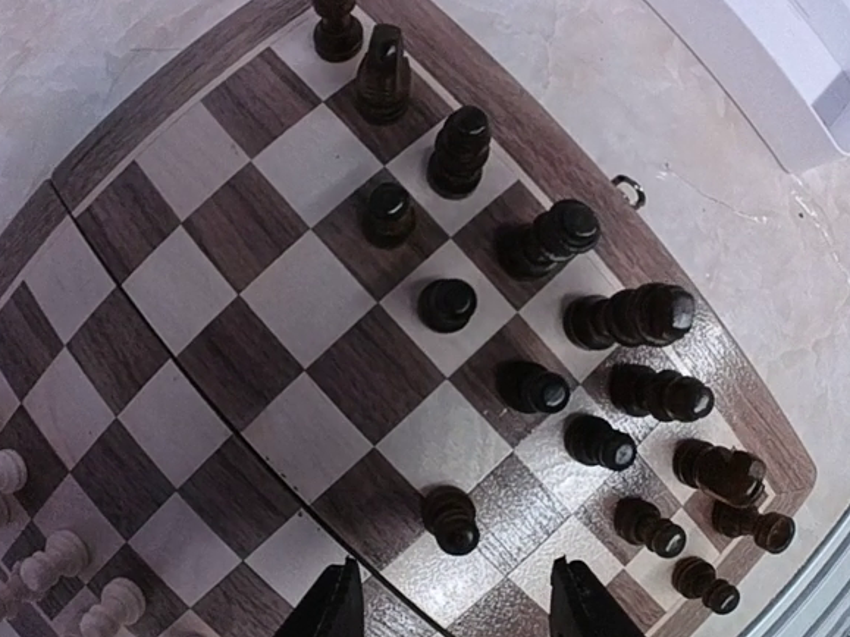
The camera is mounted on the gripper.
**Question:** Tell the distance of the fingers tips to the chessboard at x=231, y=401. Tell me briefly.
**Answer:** Close to 0.090 metres.

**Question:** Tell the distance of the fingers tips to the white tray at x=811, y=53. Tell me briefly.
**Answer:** Close to 0.305 metres.

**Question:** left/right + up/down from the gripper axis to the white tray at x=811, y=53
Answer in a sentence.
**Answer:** The gripper should go 0.199 metres to the right and 0.132 metres up.

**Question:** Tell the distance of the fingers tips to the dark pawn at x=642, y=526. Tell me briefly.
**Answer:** Close to 0.081 metres.

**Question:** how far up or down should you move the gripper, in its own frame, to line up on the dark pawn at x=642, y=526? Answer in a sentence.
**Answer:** The up/down move of the end effector in its own frame that lines it up with the dark pawn at x=642, y=526 is 0.034 metres down.

